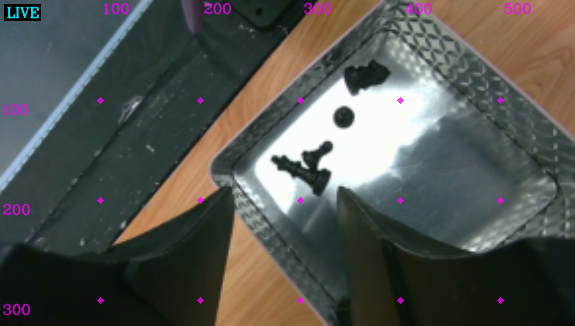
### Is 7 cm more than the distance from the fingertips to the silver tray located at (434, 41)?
No.

